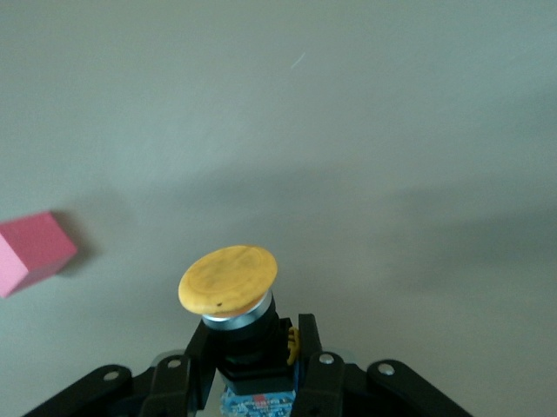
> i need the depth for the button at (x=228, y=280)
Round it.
13 centimeters
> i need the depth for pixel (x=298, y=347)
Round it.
14 centimeters
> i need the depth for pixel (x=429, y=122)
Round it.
25 centimeters
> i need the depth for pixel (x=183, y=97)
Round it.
29 centimeters
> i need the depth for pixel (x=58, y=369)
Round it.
41 centimeters
